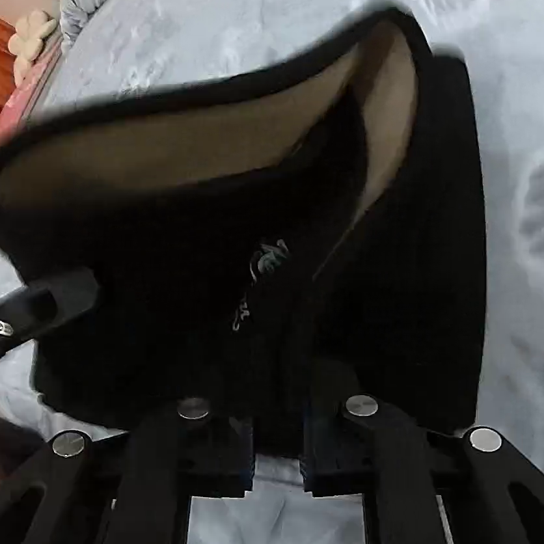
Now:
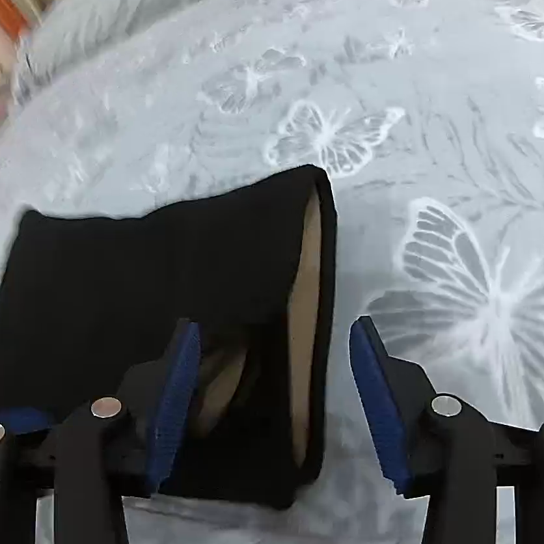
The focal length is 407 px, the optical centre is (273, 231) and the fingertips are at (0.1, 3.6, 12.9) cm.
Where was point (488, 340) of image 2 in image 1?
out of view
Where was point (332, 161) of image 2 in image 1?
[439, 3]
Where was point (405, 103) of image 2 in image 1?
out of view
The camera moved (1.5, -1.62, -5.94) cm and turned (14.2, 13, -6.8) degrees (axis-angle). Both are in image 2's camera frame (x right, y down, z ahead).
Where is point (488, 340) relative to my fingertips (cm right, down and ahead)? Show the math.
Same point in image 1: out of view, so can't triangulate
Depth ~ 16.7 cm
Right of the camera ~ 10.1 cm
Down from the camera ~ 5.2 cm
Offset = (right, down, depth) - fingertips = (10.1, 5.2, 16.7) - (0.1, 3.6, 12.9) = (10.0, 1.6, 3.8) cm
If I closed now, would that point be between the fingertips? no
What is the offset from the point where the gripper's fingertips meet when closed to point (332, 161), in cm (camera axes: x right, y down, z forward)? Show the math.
Same point in image 1: (439, 3)
Lens distortion: too large to triangulate
Depth ~ 29.4 cm
Right of the camera ~ 4.4 cm
Down from the camera ~ -5.2 cm
Offset = (right, down, depth) - fingertips = (4.4, -5.2, 29.4) - (0.1, 3.6, 12.9) = (4.3, -8.8, 16.5) cm
If I closed now, would that point be between the fingertips? no
